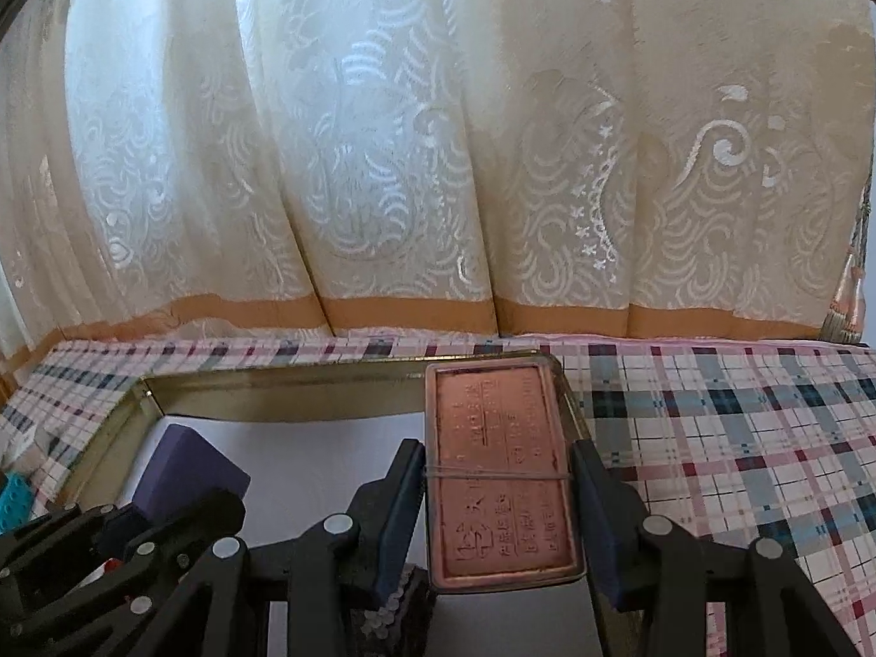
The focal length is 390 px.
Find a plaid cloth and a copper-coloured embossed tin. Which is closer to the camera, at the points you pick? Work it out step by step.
Plaid cloth: pixel (795, 442), depth ≈ 19.2 cm
Copper-coloured embossed tin: pixel (498, 486), depth ≈ 10.6 cm
Compare the depths: 10.6 < 19.2
Answer: copper-coloured embossed tin
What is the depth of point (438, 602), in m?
0.14
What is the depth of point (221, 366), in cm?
28.7
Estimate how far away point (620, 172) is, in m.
0.22
